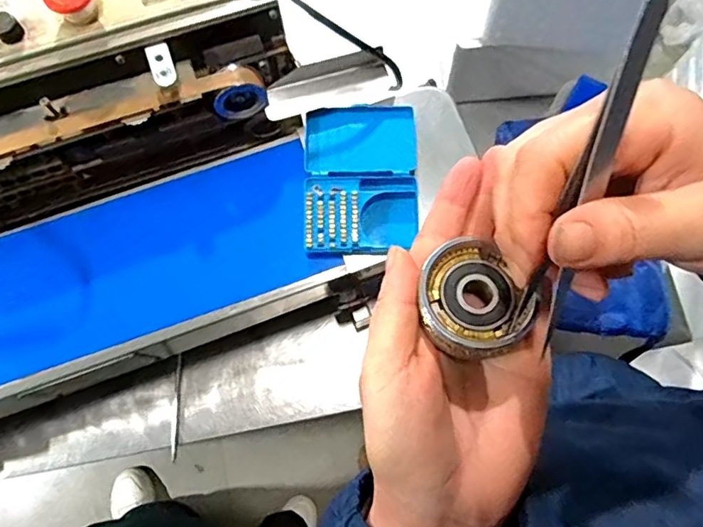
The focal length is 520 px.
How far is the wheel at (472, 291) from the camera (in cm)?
21.5
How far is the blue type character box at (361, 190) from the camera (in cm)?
48.5
